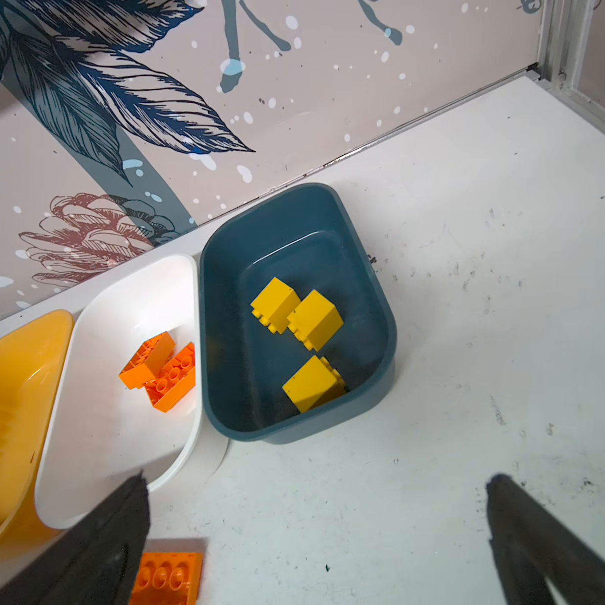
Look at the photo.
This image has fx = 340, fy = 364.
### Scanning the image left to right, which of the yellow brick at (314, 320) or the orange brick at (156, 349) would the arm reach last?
the yellow brick

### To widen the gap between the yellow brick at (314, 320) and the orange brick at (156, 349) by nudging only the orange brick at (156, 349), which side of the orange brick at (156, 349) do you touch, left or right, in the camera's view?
right

